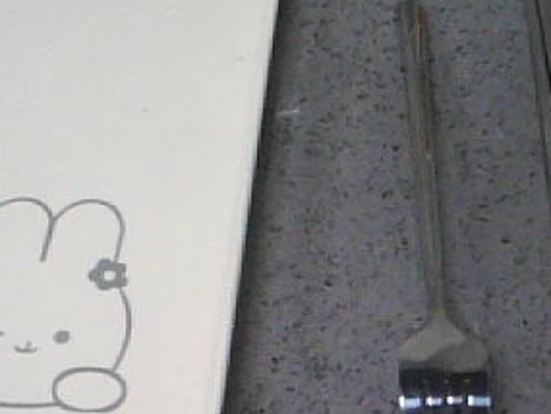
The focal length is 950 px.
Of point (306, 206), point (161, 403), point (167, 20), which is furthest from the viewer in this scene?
point (167, 20)

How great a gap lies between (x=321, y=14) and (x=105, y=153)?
0.310 feet

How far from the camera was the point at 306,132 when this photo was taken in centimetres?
31.7

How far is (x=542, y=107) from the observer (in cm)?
31.5

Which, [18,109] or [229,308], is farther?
[18,109]

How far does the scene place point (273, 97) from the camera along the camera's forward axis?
326mm

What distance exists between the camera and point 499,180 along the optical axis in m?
0.301

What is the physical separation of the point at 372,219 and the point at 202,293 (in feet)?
0.190

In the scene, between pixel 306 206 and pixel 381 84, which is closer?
pixel 306 206

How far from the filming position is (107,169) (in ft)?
1.020

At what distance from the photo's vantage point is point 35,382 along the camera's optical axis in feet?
0.879

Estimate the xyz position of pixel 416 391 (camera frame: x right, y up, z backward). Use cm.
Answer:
(3.8, -5.0, -25.5)

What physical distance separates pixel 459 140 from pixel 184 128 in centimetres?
9.0

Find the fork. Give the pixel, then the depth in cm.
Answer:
[439,318], 26.8 cm

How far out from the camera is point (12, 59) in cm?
34.1

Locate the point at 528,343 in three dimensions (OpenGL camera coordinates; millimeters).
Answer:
(72, -39, -268)

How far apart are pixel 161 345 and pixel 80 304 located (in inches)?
1.13

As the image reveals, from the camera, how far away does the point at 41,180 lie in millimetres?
309
